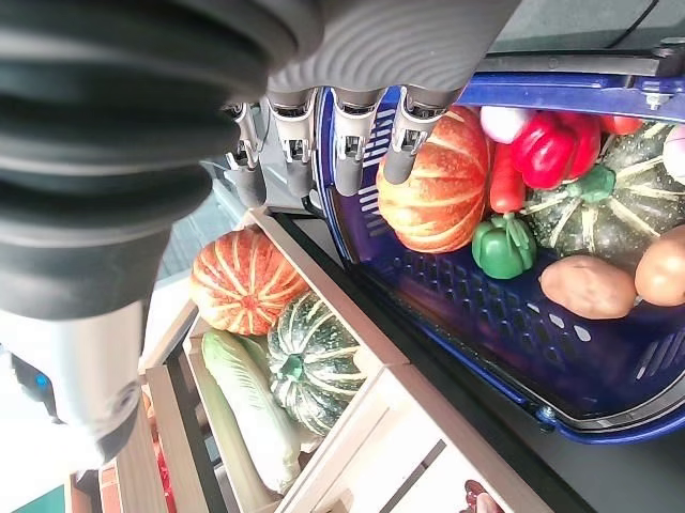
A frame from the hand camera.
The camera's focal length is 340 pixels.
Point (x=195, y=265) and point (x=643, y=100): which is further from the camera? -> point (x=195, y=265)
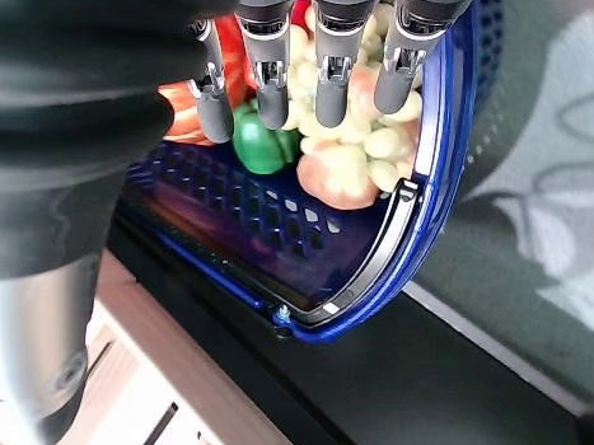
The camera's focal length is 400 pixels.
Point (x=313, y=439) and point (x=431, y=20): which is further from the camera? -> point (x=313, y=439)
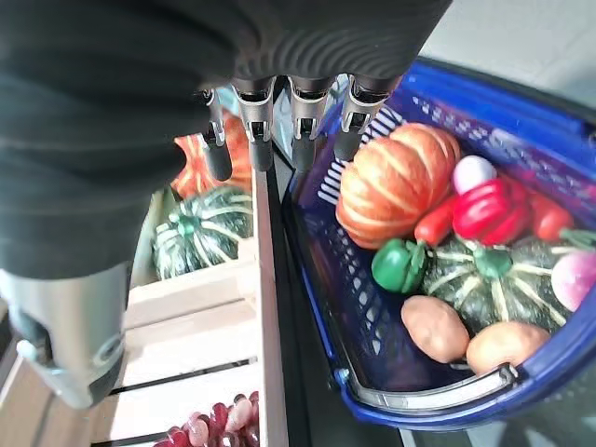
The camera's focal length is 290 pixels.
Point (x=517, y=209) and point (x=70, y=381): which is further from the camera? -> point (x=517, y=209)
